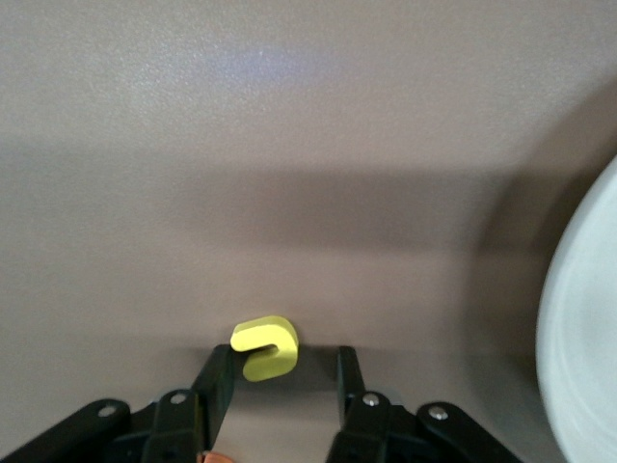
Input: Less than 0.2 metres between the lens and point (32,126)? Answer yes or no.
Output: Yes.
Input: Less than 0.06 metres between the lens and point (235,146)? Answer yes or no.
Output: No.
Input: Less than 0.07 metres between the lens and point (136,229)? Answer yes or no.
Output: No.
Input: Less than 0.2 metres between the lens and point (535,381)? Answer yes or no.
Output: Yes.
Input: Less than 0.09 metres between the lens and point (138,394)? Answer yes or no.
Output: No.
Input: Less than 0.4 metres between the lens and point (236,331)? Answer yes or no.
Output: Yes.
